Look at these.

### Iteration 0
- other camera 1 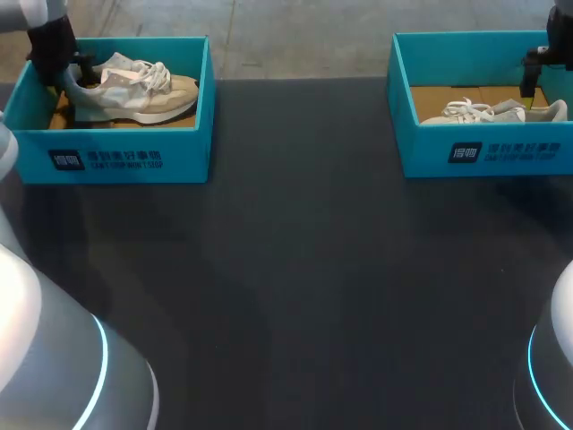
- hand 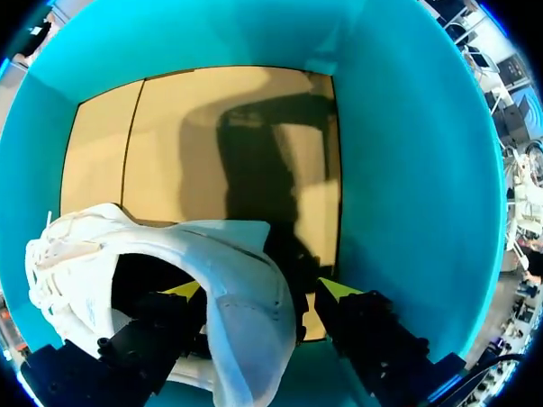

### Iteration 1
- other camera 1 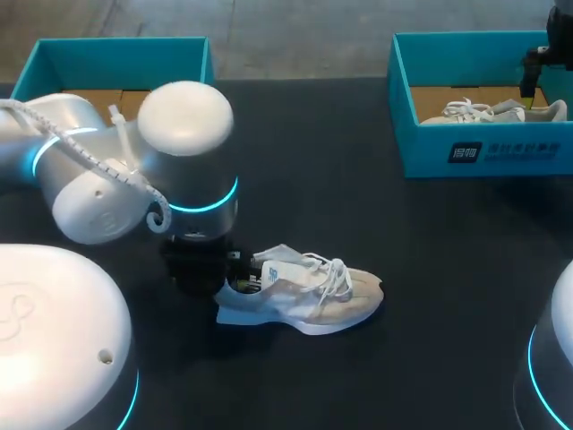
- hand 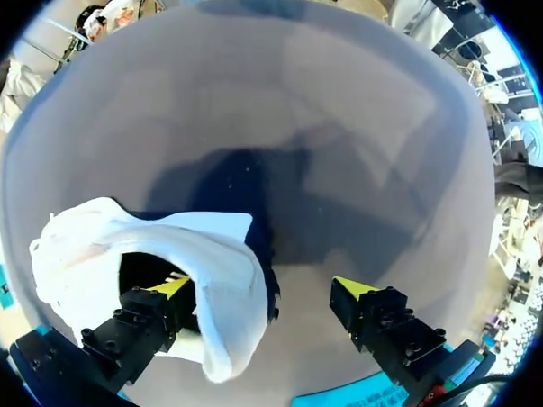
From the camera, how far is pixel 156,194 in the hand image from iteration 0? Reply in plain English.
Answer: 15.2 cm.
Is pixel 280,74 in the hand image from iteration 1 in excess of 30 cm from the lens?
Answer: No
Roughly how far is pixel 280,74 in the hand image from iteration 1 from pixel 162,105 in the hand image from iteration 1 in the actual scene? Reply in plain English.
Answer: 12.5 cm
